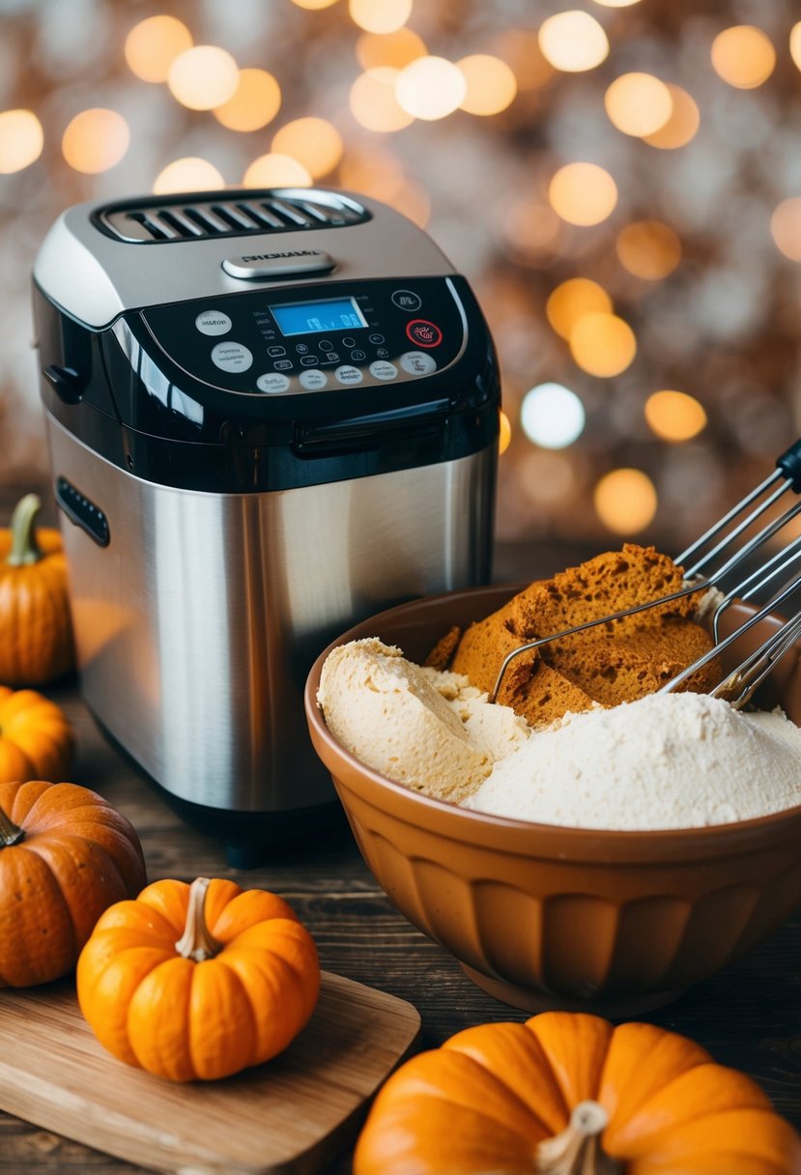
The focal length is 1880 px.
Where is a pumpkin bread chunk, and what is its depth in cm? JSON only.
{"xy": [589, 651], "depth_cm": 96.1}
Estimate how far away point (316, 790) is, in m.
1.021
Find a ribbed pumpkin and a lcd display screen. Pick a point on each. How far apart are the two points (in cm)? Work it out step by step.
Ribbed pumpkin: pixel (197, 979), depth ≈ 84.1 cm
Lcd display screen: pixel (319, 316), depth ≈ 98.7 cm
Difference across the image ≈ 32.1 cm
Depth difference = 98.7 - 84.1 = 14.6 cm
Distance = √(difference across the image² + depth difference²) = √(32.1² + 14.6²) = 35.3 cm
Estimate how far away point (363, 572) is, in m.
1.004
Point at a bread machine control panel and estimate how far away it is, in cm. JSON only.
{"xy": [316, 336], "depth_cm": 97.8}
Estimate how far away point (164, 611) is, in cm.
98.5
